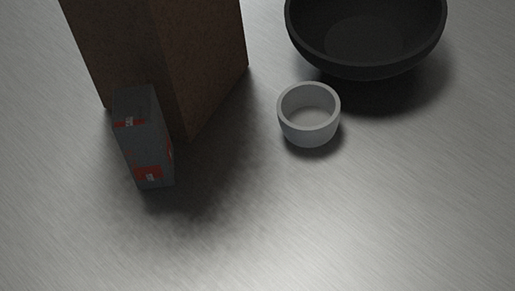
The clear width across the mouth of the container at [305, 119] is 1.1 inches.
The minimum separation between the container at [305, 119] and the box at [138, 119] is 2.3 inches.
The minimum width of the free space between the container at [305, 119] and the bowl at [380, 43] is 0.3 inches.
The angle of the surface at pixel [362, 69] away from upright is 1°.
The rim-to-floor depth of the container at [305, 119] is 0.6 inches.
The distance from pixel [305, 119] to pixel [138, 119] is 3.9 inches.
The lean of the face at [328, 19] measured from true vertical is 58°.
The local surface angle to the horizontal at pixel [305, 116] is 0°.
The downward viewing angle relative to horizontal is 53°.
